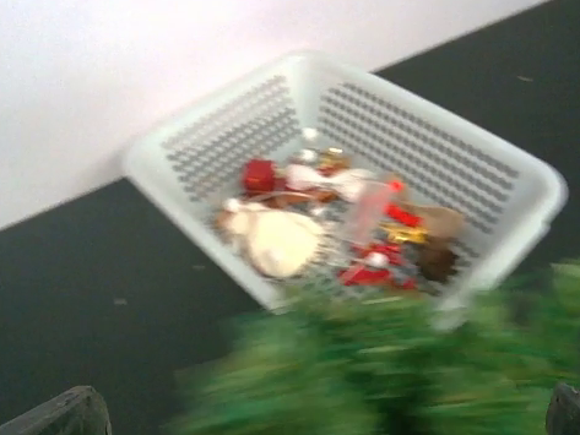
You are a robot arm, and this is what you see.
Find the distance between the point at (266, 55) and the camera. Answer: 61.7cm
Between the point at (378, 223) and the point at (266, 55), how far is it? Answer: 26.8cm
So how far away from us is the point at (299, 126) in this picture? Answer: 60.9cm
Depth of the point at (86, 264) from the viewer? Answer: 54.0cm
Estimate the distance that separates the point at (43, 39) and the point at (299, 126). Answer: 28.2cm
